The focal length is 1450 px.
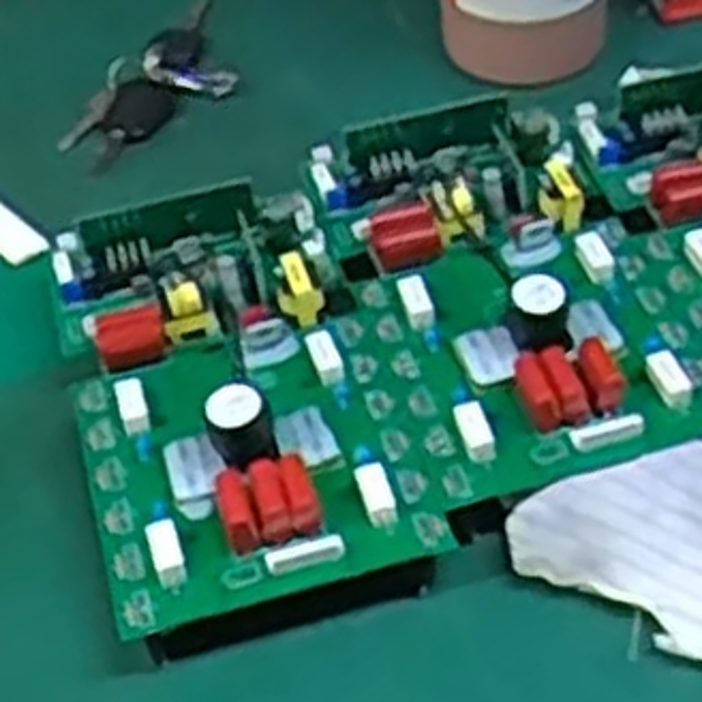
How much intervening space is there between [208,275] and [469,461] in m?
0.149

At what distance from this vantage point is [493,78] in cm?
77.4

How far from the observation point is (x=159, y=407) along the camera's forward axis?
0.586 m

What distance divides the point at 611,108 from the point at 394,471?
0.227 metres

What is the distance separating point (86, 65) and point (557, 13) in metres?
0.261

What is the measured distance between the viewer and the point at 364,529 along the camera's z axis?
535 millimetres

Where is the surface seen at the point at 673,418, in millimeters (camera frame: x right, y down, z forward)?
(126, 26, 561)

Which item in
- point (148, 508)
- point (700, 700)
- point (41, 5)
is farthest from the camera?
point (41, 5)

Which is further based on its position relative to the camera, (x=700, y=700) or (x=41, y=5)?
(x=41, y=5)

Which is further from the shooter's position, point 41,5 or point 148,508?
point 41,5

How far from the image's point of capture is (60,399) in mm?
610

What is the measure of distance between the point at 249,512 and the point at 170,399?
0.267 ft

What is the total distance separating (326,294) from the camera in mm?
641

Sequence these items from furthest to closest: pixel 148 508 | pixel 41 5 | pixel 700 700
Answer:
pixel 41 5
pixel 148 508
pixel 700 700

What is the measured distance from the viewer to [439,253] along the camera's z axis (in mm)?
624

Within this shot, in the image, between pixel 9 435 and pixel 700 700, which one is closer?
pixel 700 700

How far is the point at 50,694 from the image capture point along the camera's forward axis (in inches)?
21.00

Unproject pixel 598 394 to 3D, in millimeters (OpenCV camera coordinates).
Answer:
(96, 17, 561)

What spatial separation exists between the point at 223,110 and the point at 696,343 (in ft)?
1.016

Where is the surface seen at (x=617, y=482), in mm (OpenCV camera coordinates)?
(100, 49, 540)

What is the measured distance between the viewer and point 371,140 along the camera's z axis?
678mm

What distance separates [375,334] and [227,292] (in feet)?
0.218

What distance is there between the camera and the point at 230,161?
754mm
